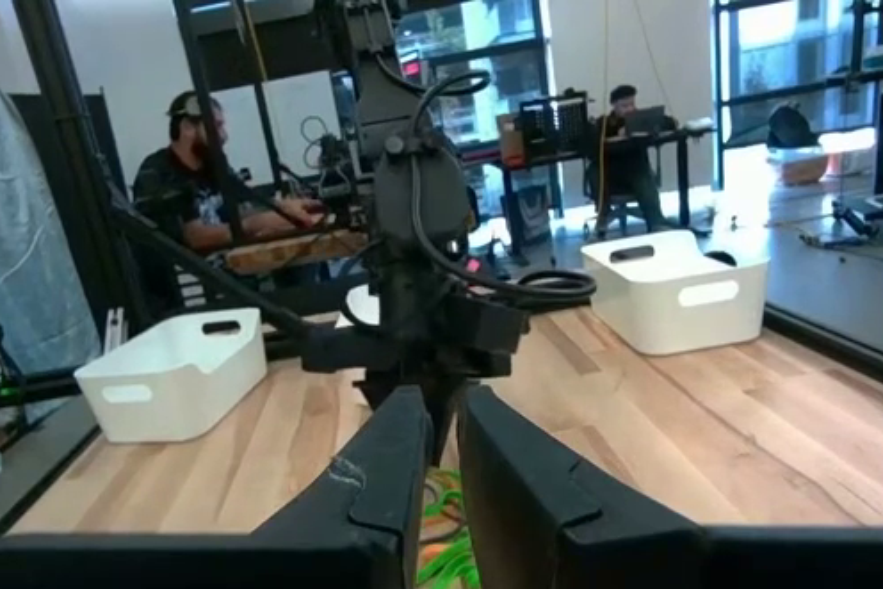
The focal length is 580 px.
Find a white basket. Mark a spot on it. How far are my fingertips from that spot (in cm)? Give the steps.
Where the fingertips would meet: at (451, 420), depth ≈ 10.9 cm
White basket: at (170, 381), depth ≈ 56.7 cm
Forward = object depth - fingertip depth = 56.7 - 10.9 = 45.8 cm
Right of the fingertips ≈ -23.1 cm
Down from the fingertips ≈ 4.0 cm
Distance = √(forward² + right² + down²) = √(45.8² + (-23.1)² + 4.0²) = 51.5 cm
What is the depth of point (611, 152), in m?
3.459
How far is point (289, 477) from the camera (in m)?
0.485
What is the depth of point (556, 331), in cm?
69.4
